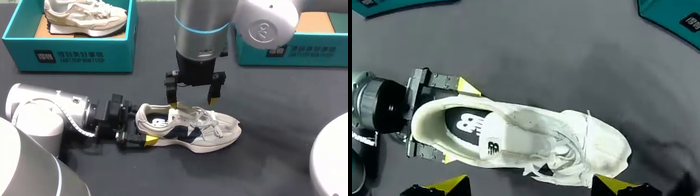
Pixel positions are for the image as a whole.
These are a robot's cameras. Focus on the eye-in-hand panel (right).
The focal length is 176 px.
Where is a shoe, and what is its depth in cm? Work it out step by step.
Position in the image: (527, 139)
Endpoints: (515, 168), (527, 106)
Apparent size = √((527 - 515)² + (168 - 106)²) = 63 px
True size ≈ 6.9 cm
Depth = focal length · true size / apparent size = 176 · 6.9 / 63 = 19.3 cm
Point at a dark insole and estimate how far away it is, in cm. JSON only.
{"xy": [468, 121], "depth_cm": 23.1}
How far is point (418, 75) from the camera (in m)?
0.211
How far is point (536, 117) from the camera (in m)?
0.192
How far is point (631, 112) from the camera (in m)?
0.266
